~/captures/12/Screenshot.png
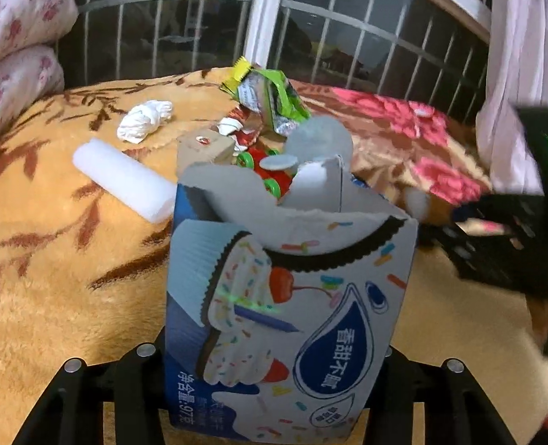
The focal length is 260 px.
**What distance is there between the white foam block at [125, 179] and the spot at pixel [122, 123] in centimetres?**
9.0 cm.

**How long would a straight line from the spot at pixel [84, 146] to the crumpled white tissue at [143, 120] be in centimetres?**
7.0 cm.

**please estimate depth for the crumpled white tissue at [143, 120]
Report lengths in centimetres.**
22.4 cm.

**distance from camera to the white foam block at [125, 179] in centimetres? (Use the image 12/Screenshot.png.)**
16.9 cm.

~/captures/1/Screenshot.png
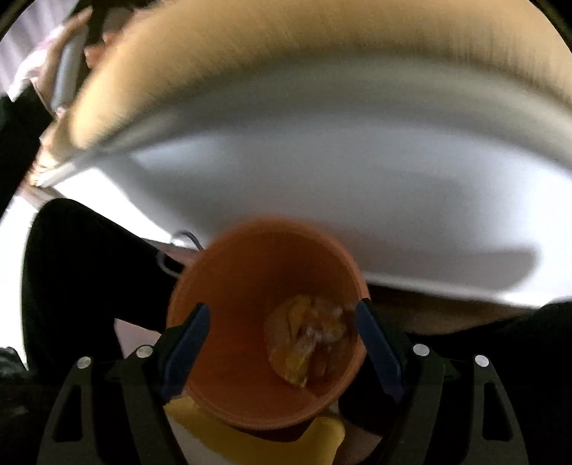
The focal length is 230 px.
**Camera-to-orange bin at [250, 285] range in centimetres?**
36.8 cm.

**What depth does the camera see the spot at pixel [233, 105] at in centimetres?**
14.2 cm.

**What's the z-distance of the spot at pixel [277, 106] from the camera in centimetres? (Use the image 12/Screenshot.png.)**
24.0 cm.

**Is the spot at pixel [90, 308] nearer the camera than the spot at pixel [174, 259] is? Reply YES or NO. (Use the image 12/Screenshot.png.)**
NO.

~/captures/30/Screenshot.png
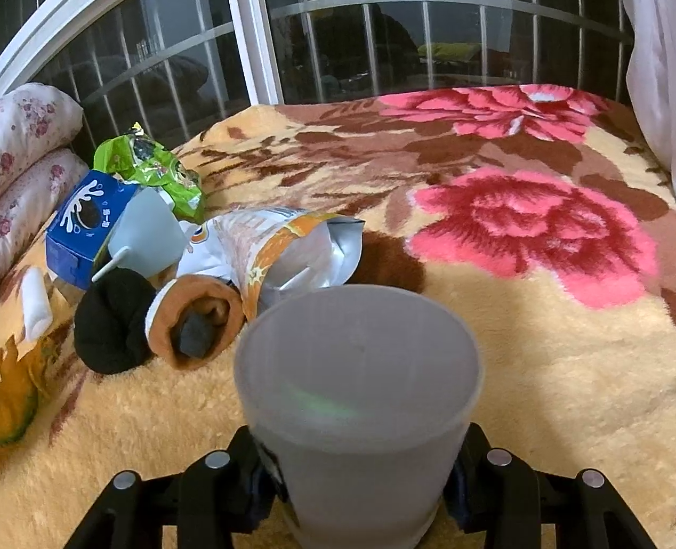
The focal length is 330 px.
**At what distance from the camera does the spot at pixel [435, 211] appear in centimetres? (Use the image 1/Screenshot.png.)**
18.5 cm.

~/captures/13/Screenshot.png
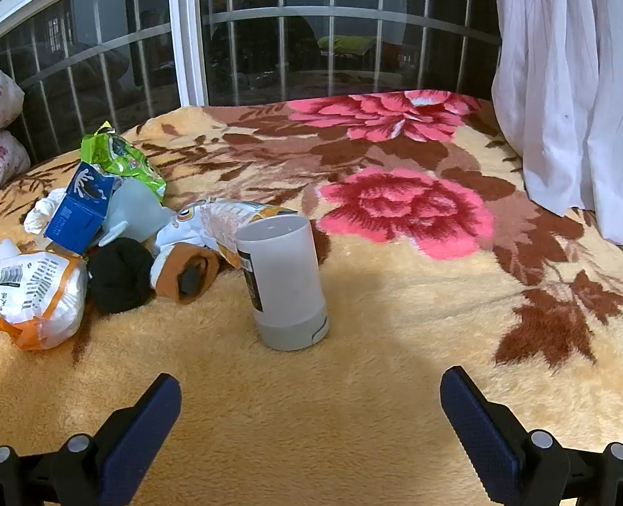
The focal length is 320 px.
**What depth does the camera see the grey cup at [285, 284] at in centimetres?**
18.5 cm.

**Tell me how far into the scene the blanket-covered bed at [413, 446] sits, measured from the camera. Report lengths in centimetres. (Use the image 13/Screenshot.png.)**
13.8 cm.

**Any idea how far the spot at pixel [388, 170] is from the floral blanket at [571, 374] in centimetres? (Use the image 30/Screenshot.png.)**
23.1 cm.

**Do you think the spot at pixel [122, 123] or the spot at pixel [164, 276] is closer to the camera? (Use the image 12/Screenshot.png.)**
The spot at pixel [164, 276].

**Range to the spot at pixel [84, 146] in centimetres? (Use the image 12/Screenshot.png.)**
17.5 cm.

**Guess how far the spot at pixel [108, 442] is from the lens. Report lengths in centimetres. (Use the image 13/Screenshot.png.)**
6.0 cm.

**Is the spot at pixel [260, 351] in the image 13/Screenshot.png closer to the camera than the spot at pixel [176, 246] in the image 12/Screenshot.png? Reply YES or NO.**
NO.

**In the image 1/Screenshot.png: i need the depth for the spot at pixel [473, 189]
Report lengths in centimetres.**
14.2 cm.

